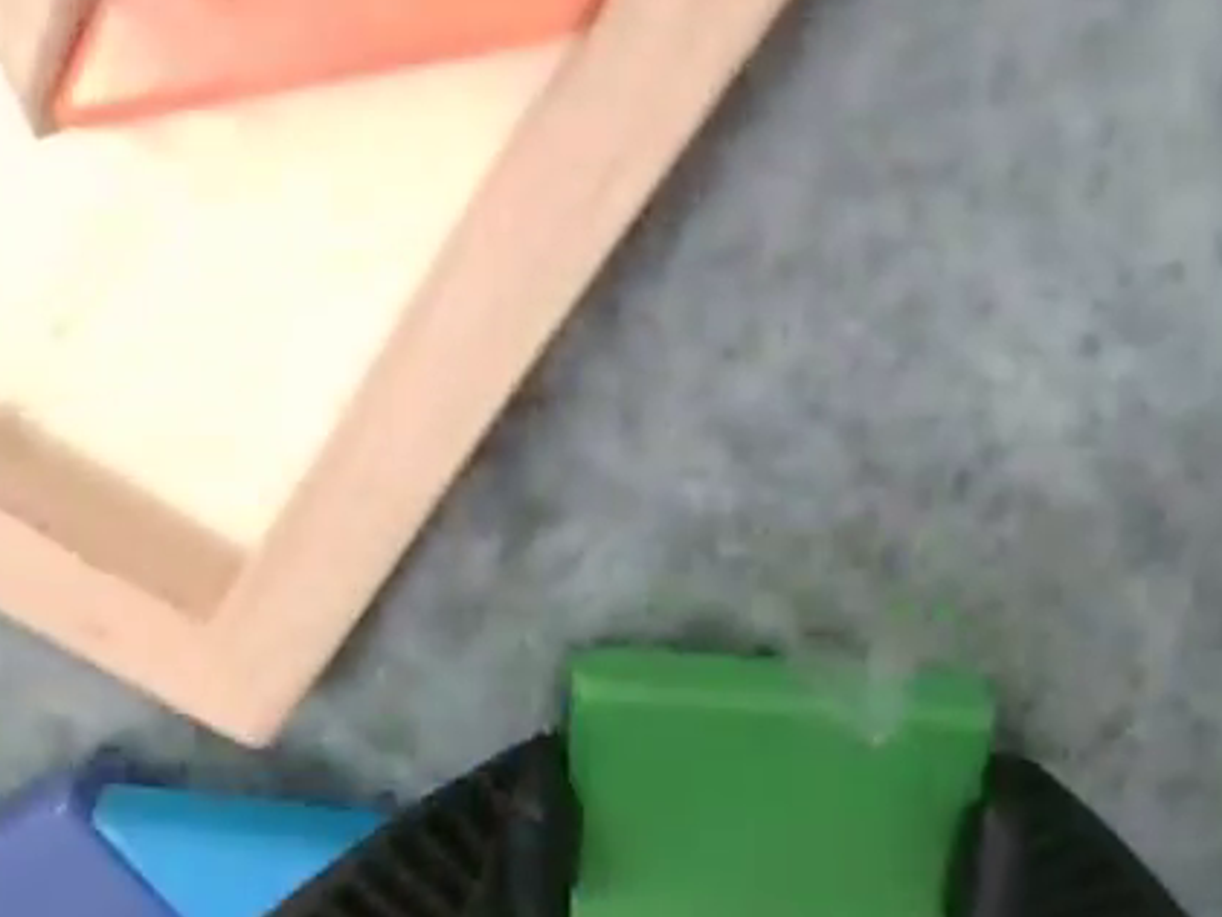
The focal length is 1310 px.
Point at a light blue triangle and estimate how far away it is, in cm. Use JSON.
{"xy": [224, 857], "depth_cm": 11.9}
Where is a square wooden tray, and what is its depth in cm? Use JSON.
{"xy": [172, 451], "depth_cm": 10.6}
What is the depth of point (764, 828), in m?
0.114
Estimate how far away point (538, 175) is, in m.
0.090
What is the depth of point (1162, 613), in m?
0.111
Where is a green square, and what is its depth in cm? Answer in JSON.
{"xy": [764, 834], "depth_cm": 11.4}
